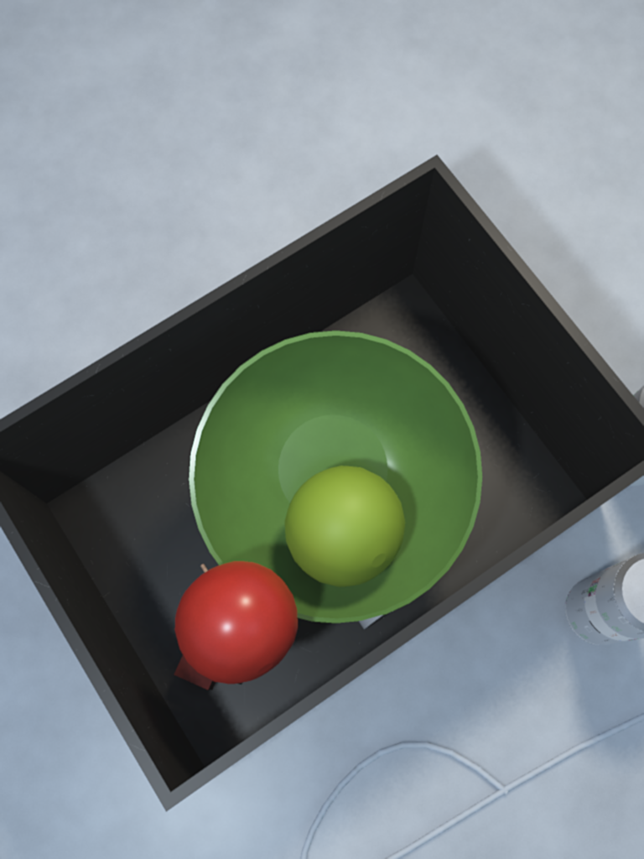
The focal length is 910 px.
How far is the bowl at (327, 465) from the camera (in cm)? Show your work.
Real size ≈ 19.3 cm
Opposite edges: (216, 392), (459, 553)
Size in the image = √((459 - 216)² + (553 - 392)²) = 291 px
Distance = focal length × real size / size in the image = 910 × 19.3 / 291 = 60.4 cm
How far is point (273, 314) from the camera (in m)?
0.69
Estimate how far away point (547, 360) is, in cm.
65.5
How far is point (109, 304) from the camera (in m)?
0.79
